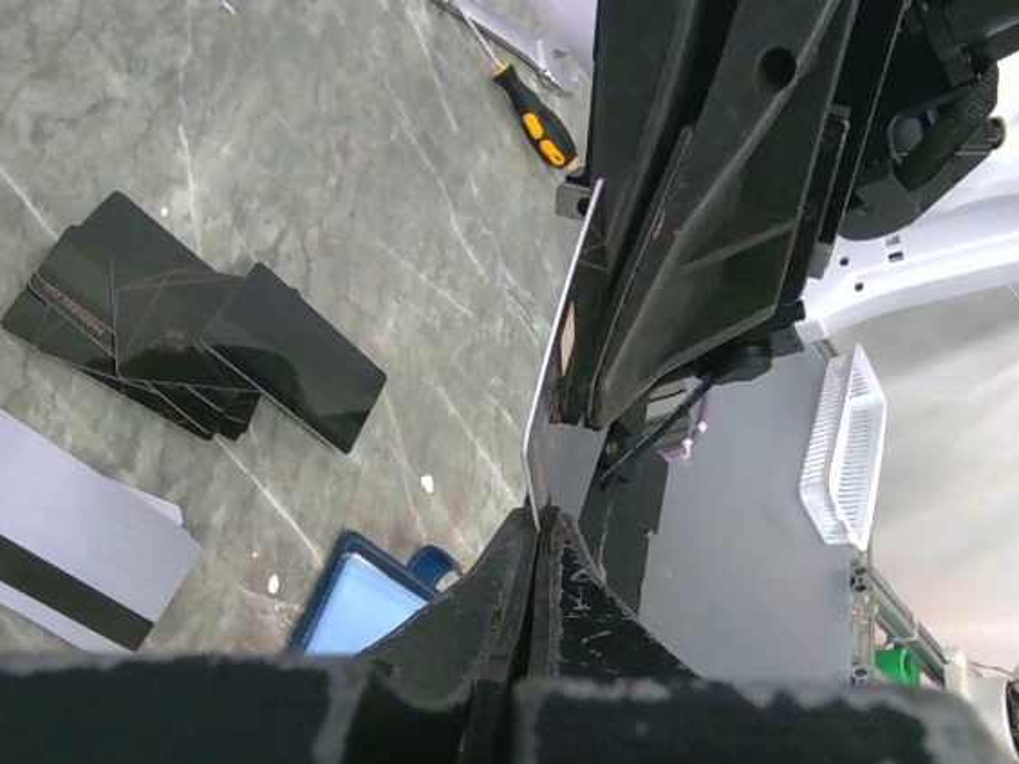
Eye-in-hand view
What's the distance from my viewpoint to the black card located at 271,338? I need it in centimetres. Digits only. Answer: 35.8
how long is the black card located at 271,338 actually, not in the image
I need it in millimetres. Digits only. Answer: 82
